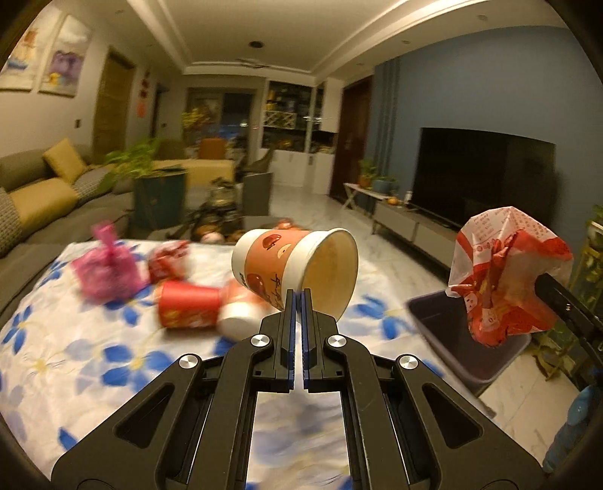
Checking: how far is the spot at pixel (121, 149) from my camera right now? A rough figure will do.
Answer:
I'd estimate 8 feet.
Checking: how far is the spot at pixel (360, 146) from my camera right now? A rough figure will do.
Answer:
I'd estimate 11 feet.
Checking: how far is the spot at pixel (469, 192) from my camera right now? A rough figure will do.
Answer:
I'd estimate 5 feet.
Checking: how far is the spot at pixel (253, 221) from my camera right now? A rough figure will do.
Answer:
I'd estimate 4 feet.
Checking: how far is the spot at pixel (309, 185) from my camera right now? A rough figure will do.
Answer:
I'd estimate 15 feet.
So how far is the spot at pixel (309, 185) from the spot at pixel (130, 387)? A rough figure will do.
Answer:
It comes to 15 feet.
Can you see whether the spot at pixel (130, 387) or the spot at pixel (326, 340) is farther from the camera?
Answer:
The spot at pixel (130, 387) is further away.
